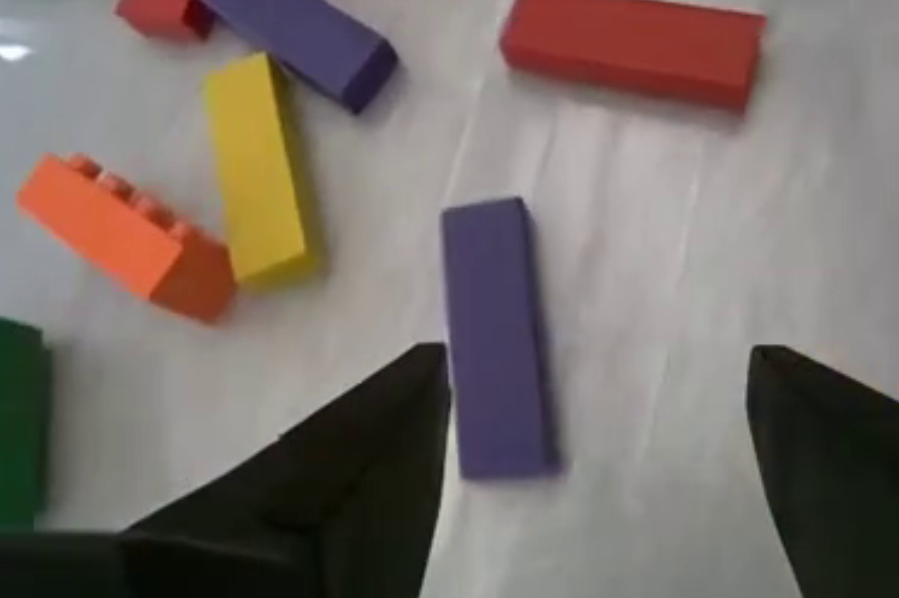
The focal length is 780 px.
Q: Tell me how far into the scene the purple block at (343, 59) sits, measured from the camera. In millimetres, please. Reply in plain English.
A: Measured from the camera, the purple block at (343, 59) is 250mm away.
Q: gripper aperture needed for the long yellow rectangular plastic brick at (263, 177) in millimetres? Reply in plain English.
A: To fit around the long yellow rectangular plastic brick at (263, 177), the fingers should spread 27mm.
